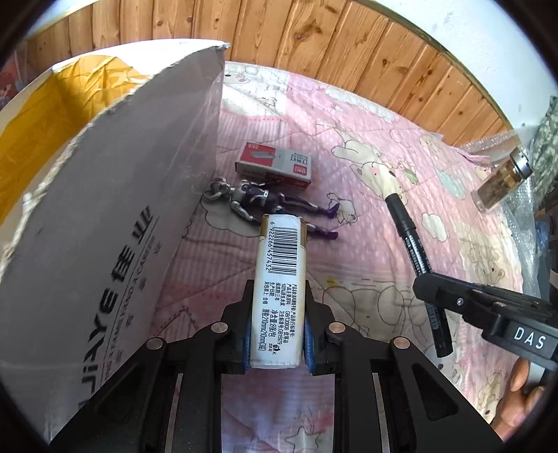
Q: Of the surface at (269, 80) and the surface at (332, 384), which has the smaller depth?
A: The surface at (332, 384) is closest.
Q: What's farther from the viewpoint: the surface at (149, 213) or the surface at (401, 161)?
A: Farther: the surface at (401, 161)
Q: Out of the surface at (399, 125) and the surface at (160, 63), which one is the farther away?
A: Farther: the surface at (399, 125)
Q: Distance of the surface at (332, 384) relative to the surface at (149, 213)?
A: Roughly 162 mm in a straight line.
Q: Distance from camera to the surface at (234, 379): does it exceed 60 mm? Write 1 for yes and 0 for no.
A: 1
